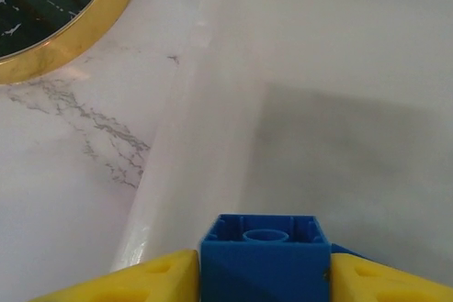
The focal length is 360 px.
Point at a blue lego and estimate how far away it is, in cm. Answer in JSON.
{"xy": [265, 263], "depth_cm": 8.2}
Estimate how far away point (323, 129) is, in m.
0.17
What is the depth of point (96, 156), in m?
0.19
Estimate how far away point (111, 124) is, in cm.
19.3
